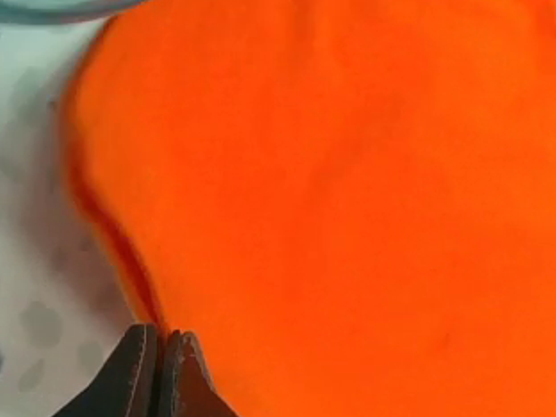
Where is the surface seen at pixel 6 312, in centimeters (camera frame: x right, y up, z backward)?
(-10.4, -4.0, -25.6)

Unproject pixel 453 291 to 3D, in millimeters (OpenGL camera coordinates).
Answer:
(98, -47, -404)

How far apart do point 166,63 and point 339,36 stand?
0.337 ft

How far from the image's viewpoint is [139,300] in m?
0.283

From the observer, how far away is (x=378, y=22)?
1.231 ft

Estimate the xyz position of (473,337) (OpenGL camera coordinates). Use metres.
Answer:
(0.112, -0.075, -0.414)

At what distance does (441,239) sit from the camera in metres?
0.399

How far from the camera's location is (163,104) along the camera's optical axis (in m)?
0.293

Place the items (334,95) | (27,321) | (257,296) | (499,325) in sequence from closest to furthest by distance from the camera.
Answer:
1. (27,321)
2. (257,296)
3. (334,95)
4. (499,325)

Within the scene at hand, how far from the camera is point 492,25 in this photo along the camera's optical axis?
0.439 m

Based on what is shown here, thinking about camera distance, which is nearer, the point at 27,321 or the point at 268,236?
the point at 27,321

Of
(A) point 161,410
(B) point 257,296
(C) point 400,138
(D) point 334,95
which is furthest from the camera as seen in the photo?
(C) point 400,138

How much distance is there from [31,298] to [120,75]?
3.81 inches

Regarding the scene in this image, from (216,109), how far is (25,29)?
8.9 cm

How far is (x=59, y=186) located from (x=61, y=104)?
0.107 ft

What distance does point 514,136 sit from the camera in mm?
450

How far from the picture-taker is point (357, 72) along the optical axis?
0.363m

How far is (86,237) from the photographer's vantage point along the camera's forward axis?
278 millimetres

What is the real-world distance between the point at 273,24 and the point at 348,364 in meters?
0.170

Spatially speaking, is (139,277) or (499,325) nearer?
(139,277)

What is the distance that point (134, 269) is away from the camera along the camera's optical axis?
0.280m

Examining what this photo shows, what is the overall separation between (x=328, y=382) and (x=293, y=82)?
0.479 feet

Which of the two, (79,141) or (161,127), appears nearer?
(79,141)
